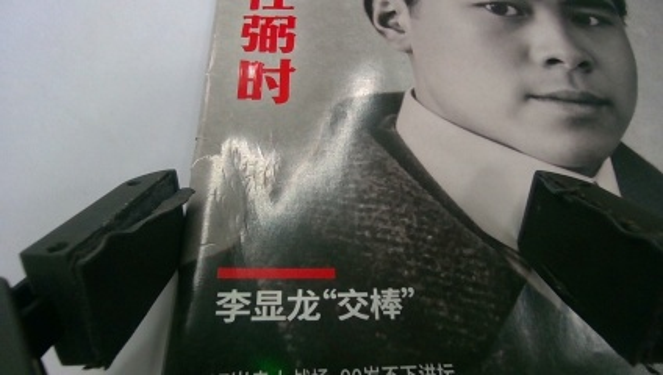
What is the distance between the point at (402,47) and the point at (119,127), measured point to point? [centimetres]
Close to 9.3 cm.
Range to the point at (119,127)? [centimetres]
The camera is 10.6 cm from the point at (119,127).
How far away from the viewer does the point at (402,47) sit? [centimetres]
Somewhere near 10.8 cm.
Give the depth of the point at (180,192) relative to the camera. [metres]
Roughly 0.084 m.
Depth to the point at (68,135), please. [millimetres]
I'd say 104 mm.
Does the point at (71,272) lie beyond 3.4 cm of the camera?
yes
